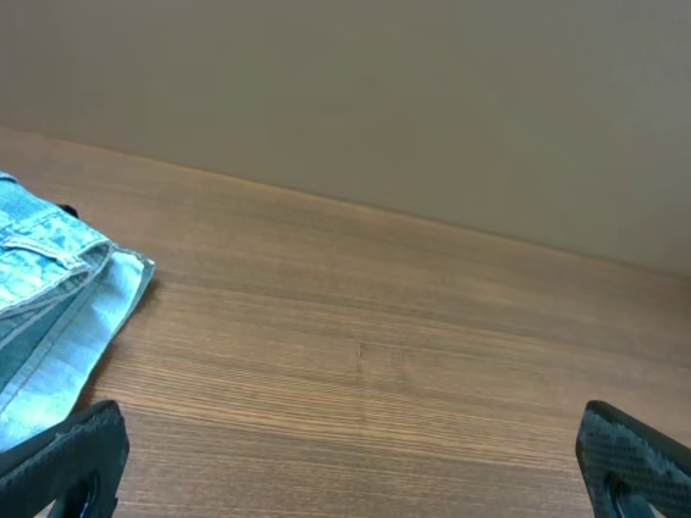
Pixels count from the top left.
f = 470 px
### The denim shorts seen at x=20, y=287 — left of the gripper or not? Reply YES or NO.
YES

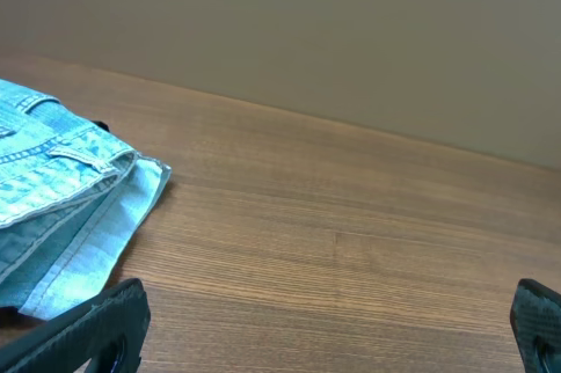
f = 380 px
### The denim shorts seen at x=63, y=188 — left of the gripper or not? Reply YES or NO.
YES

